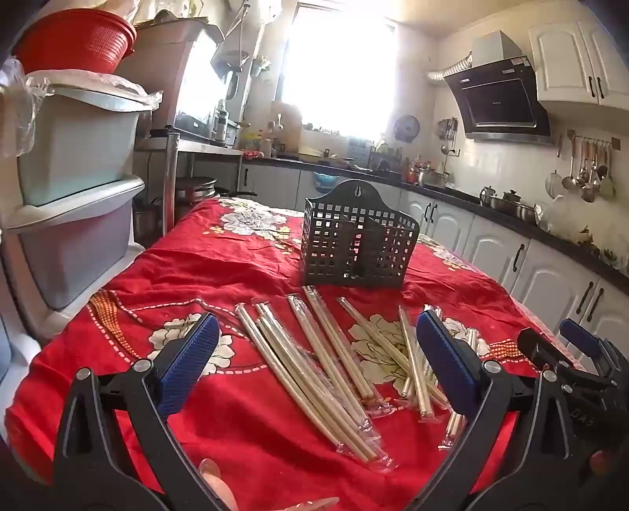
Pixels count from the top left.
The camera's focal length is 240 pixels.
**What's the depth of the spot at pixel 361,270 in this frame?
A) 37.3 cm
B) 24.9 cm**
A)

**What's the depth of the spot at pixel 346,115 in this frame?
A) 210.0 cm
B) 299.0 cm**
A)

**What's the depth of the spot at pixel 428,156 in this frame?
A) 38.1 cm
B) 123.9 cm
C) 68.7 cm
D) 223.2 cm**
D)

**What's the depth of the spot at pixel 476,299 in this frame?
A) 21.7 cm
B) 38.7 cm**
B)

**What's the depth of the spot at pixel 394,95 in this frame?
A) 202.5 cm
B) 128.9 cm**
A)

**What's the depth of the spot at pixel 310,289 in this frame?
A) 61.8 cm
B) 33.9 cm**
B)

**Please compute the straight-line distance between the spot at pixel 310,289 and the spot at pixel 476,299.
A) 18.3 cm
B) 32.7 cm
C) 5.8 cm
D) 10.3 cm**
B)

